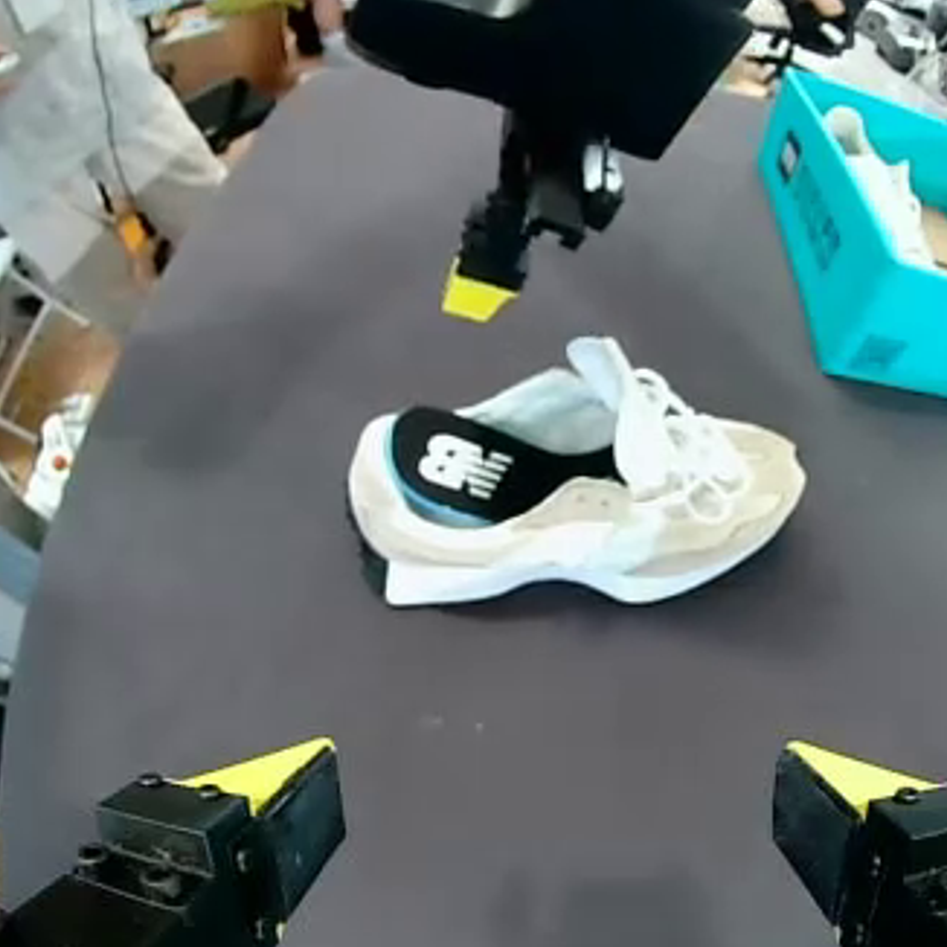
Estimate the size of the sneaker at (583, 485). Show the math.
Physical size: about 24.4 cm
Edges: (384, 563), (747, 421)
Size in the image = sqrt((747 - 384)^2 + (563 - 421)^2) = 390 px
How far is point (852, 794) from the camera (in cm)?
8.0
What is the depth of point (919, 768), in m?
0.356
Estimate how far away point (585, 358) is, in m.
0.299
